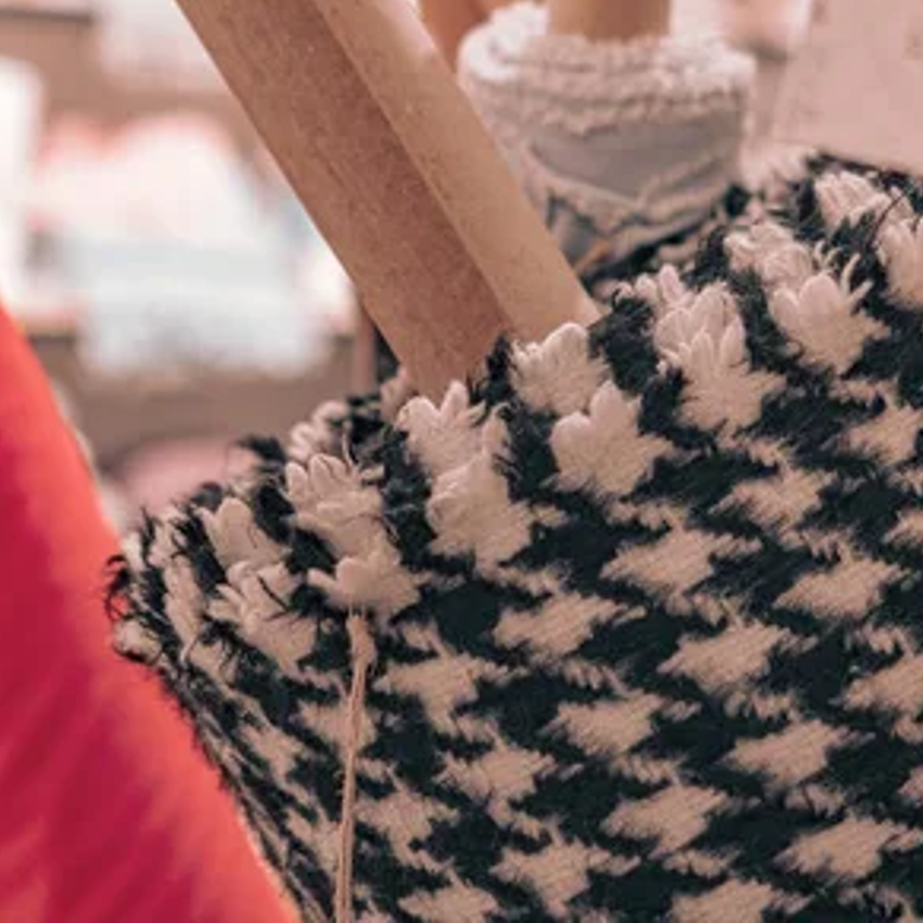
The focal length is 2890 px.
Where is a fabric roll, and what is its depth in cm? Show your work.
Location: (610, 128)
Edge pixels: (461, 65), (734, 179)
Size in the image = √((734 − 461)² + (179 − 65)²) = 296 px
Actual size ≈ 9.7 cm
Distance from the camera = focal length × actual size ÷ size in the image = 2890 × 9.7 ÷ 296 = 94.7 cm
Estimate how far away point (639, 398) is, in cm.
76.9
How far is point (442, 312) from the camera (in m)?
0.816
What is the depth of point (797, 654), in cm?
78.3
